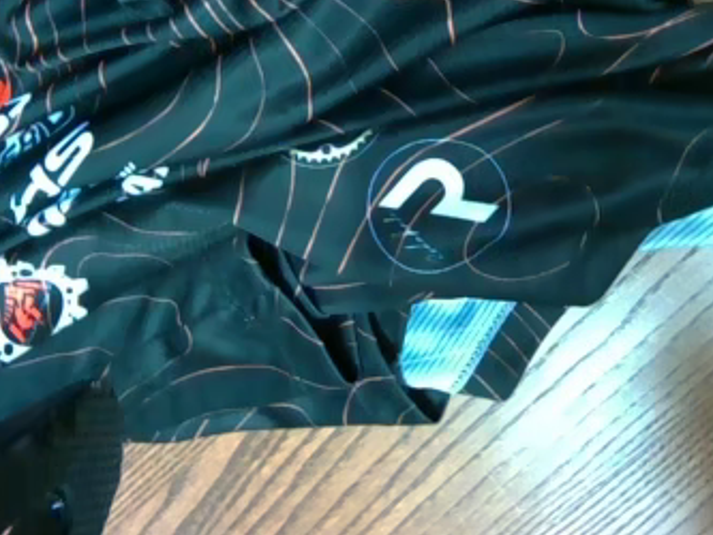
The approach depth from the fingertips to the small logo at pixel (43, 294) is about 13.3 centimeters.
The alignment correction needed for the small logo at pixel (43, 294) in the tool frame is 14.4 centimeters to the left and 7.4 centimeters down.
